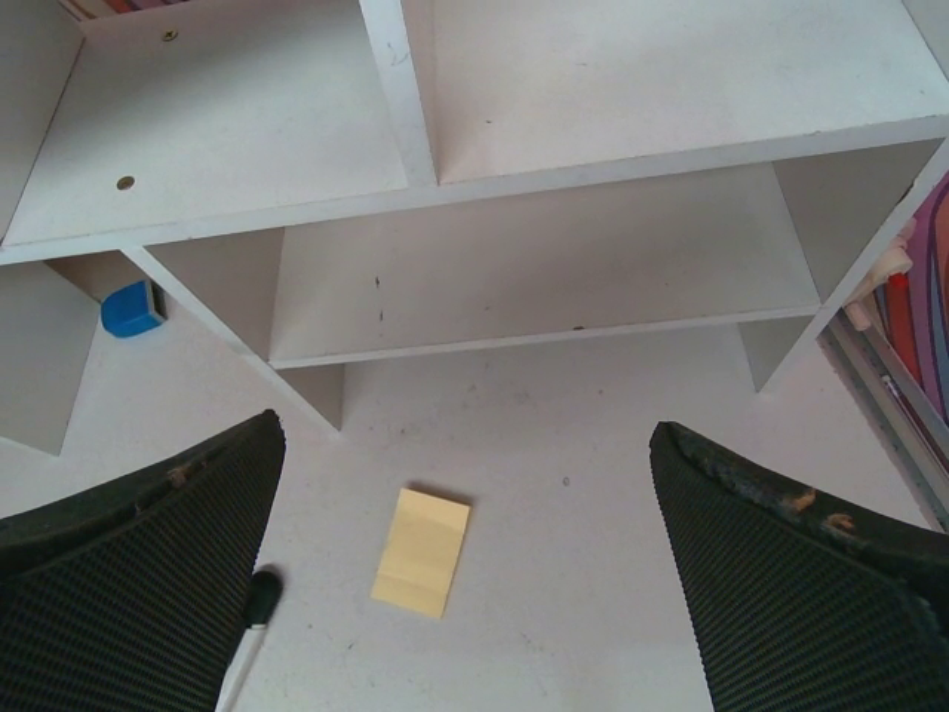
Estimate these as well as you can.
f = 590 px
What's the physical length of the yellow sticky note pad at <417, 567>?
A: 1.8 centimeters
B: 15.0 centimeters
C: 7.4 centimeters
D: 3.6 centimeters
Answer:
C
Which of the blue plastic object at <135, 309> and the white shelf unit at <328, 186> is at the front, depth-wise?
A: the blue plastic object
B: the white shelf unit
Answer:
B
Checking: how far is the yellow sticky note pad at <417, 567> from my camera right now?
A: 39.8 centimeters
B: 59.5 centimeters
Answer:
A
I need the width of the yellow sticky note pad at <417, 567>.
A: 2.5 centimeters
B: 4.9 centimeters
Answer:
B
